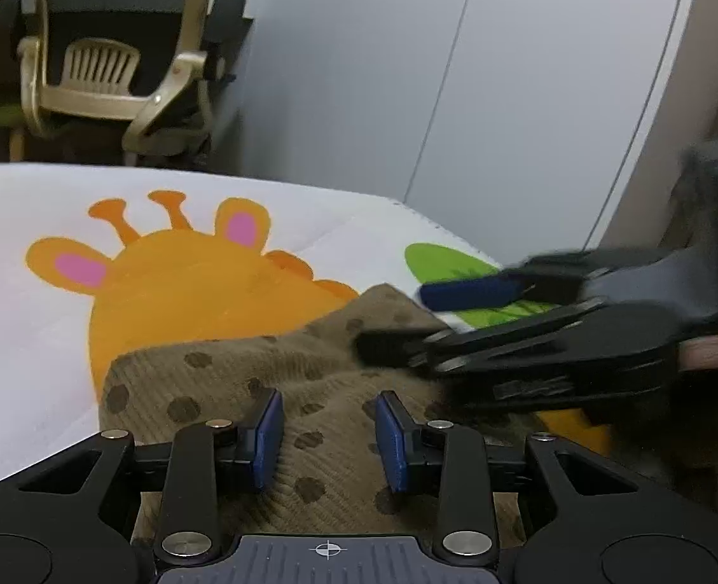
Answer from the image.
[INFO] estimated depth of point (x=130, y=205) (centimeters): 31.4
[INFO] real distance point (x=59, y=249) to point (x=130, y=205) (centimeters): 6.7
[INFO] point (x=266, y=194) observed depth (centimeters): 39.1
